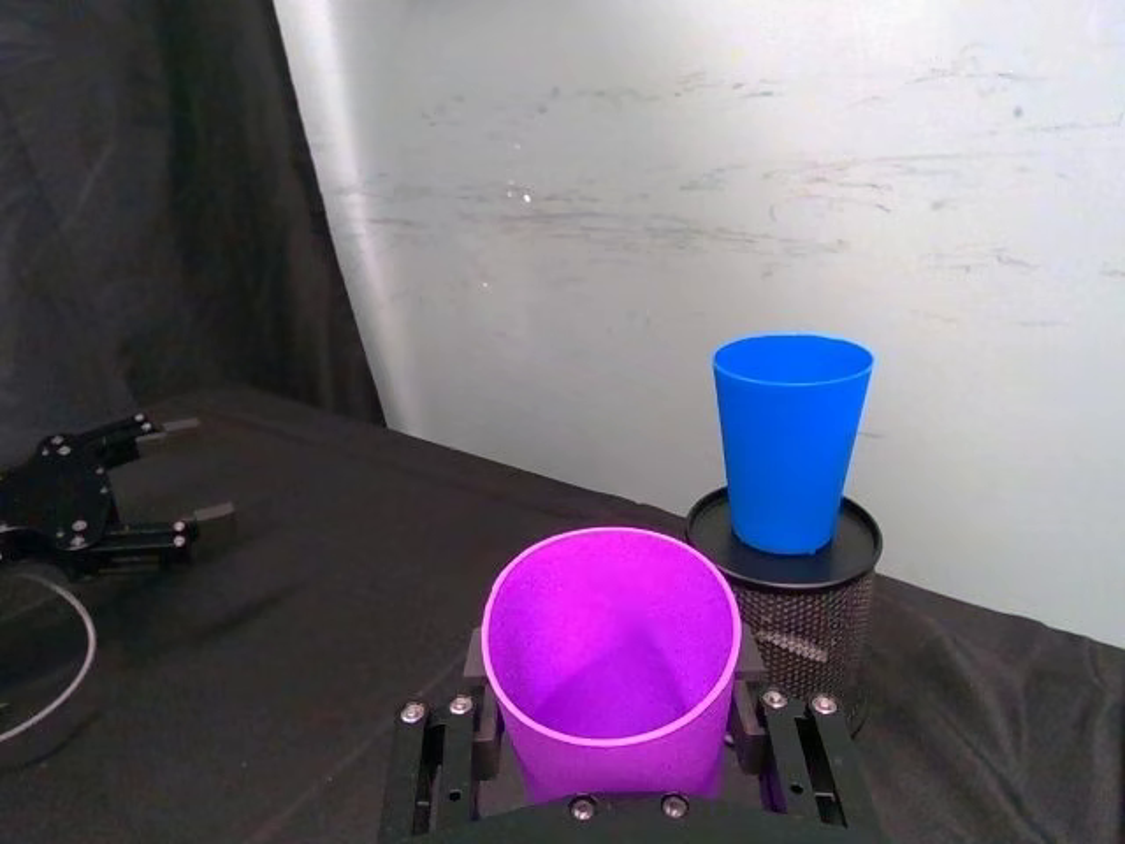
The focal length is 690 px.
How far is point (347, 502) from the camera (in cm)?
55.7
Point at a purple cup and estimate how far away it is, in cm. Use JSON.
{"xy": [610, 637], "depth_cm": 16.5}
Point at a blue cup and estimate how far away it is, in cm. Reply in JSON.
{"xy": [791, 391], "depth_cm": 25.7}
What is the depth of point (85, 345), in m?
0.74
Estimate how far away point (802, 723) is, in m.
0.13
